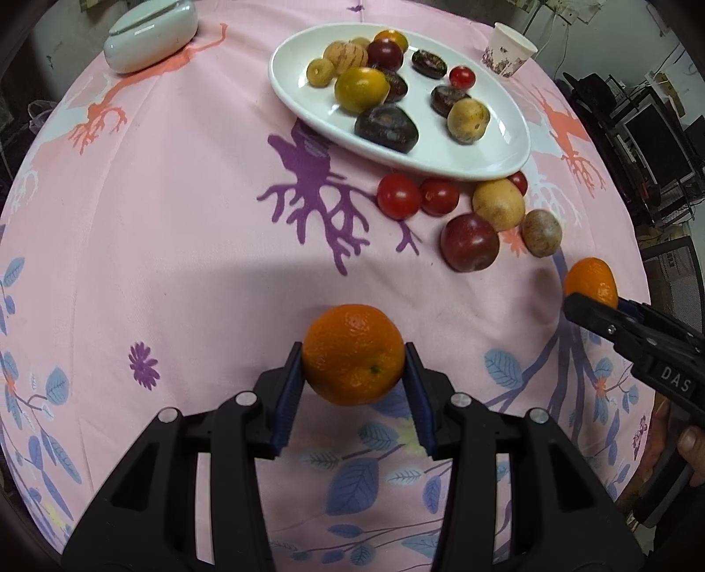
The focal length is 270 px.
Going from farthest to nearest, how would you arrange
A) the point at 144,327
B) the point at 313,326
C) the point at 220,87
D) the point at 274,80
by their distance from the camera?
1. the point at 220,87
2. the point at 274,80
3. the point at 144,327
4. the point at 313,326

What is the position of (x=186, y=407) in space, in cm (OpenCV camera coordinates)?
(-9.7, 7.5, 12.4)

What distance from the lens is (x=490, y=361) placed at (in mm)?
168

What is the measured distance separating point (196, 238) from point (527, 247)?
0.26 metres

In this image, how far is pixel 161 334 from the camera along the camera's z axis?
13.2 centimetres

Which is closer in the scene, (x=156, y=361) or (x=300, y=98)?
(x=156, y=361)

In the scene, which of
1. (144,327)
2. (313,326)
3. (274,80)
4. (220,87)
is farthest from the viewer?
(220,87)

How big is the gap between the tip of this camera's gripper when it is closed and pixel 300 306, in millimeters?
43

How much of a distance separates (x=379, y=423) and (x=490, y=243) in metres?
0.13

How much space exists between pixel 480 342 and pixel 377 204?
0.12 meters

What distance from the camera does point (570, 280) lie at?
134 millimetres

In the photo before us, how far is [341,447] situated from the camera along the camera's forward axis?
0.14 metres

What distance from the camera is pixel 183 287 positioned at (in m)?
0.14

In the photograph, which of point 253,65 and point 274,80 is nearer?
point 274,80

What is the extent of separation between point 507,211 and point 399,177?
0.287 feet

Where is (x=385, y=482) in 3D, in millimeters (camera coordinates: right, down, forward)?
(20, 127, 134)

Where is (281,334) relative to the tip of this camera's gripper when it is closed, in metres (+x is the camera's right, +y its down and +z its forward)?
(-0.040, -0.004, 0.018)

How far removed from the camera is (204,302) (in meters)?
0.14

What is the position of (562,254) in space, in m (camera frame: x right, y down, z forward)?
(0.210, -0.025, 0.210)

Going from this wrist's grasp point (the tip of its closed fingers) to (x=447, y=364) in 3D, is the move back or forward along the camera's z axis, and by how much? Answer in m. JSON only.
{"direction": "forward", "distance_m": 0.031}

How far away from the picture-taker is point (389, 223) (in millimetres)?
176

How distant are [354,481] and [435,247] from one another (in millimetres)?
163

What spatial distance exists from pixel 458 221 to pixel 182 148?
0.697ft

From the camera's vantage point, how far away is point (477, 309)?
6.90 inches

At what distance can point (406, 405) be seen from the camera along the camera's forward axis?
5.90 inches

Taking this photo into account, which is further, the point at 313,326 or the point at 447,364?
the point at 447,364

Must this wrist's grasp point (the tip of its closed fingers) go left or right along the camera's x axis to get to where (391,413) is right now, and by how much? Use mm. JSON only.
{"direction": "right", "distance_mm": 23}
